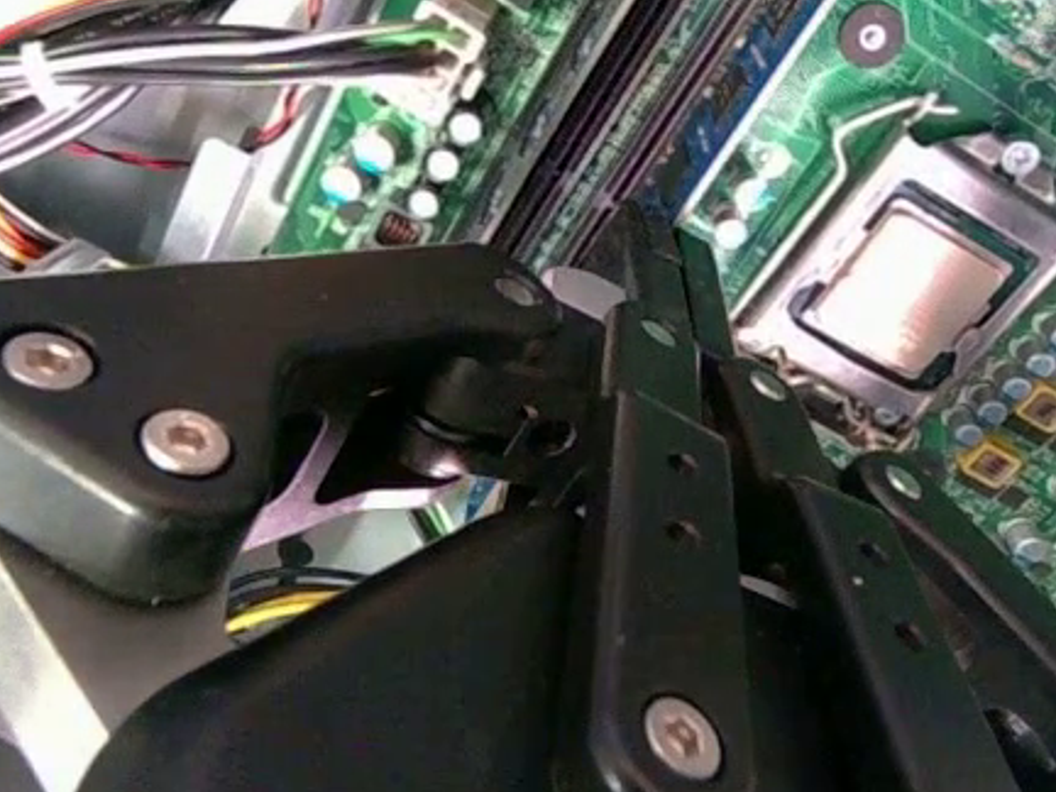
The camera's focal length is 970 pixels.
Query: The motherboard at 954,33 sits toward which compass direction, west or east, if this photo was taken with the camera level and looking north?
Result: east
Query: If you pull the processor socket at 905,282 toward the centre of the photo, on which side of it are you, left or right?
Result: left
